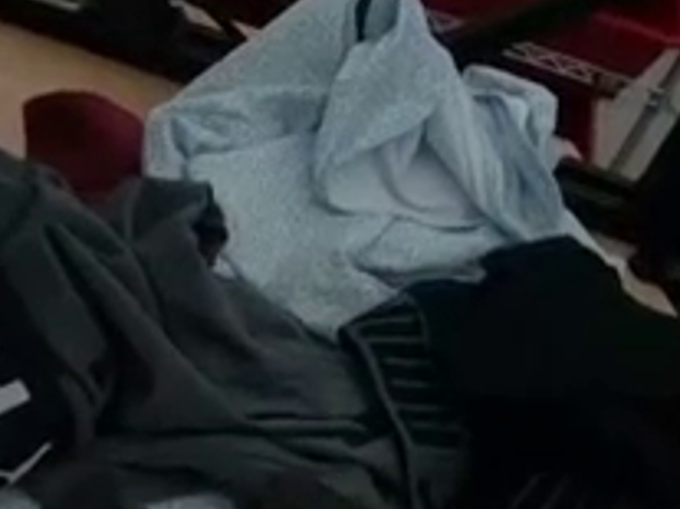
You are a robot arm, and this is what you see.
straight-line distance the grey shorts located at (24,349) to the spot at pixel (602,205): 490 mm.
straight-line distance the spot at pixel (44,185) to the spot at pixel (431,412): 145 mm.
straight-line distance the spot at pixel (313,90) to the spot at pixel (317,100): 5 mm.
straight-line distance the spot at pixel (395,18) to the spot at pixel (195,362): 226 mm.
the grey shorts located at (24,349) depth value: 298 mm.
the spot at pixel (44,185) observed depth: 344 mm.
